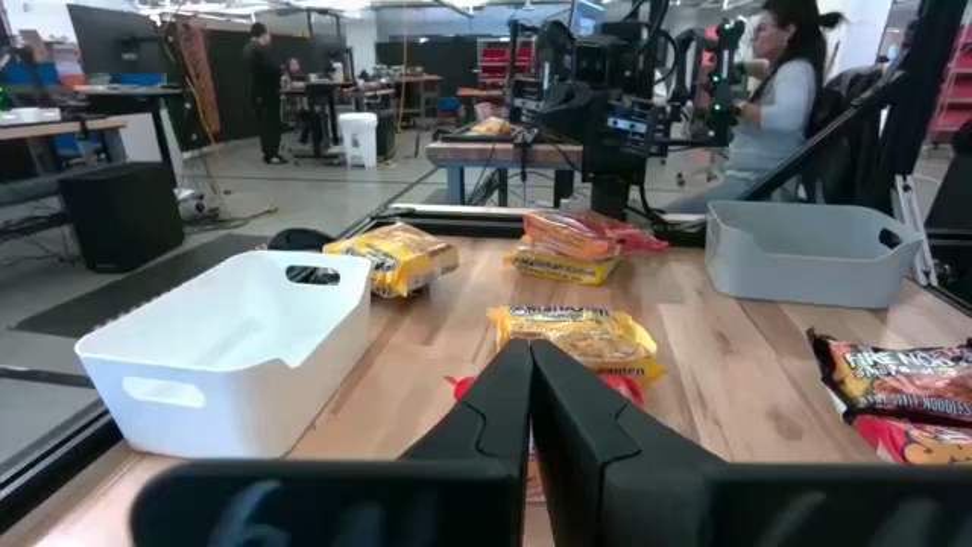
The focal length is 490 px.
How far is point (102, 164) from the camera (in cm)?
320.5
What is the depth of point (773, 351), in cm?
45.4
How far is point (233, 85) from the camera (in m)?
5.462
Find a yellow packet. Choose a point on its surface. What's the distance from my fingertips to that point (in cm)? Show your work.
Where the fingertips would meet: at (534, 363), depth ≈ 11.0 cm
Yellow packet: at (538, 260), depth ≈ 61.3 cm
Forward = object depth - fingertip depth = 61.3 - 11.0 = 50.3 cm
Right of the fingertips ≈ 5.1 cm
Down from the fingertips ≈ -4.0 cm
Distance = sqrt(forward^2 + right^2 + down^2) = sqrt(50.3^2 + 5.1^2 + (-4.0)^2) = 50.7 cm
